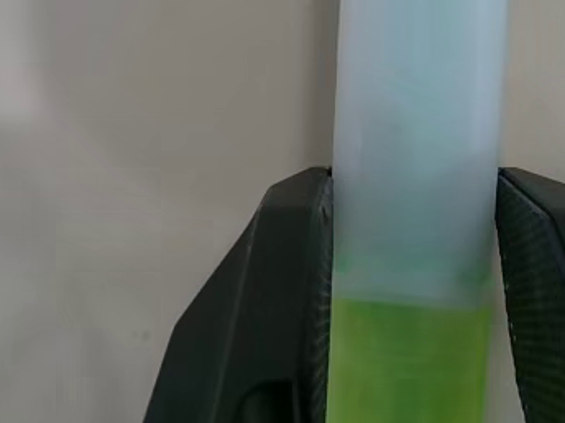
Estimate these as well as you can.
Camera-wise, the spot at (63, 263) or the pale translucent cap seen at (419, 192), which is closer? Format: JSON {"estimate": "pale translucent cap seen at (419, 192)"}
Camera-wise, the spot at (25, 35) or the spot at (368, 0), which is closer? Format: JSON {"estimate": "spot at (368, 0)"}
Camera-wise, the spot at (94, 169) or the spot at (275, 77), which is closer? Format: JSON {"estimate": "spot at (275, 77)"}
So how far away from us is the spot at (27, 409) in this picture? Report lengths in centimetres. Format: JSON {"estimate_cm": 14.5}
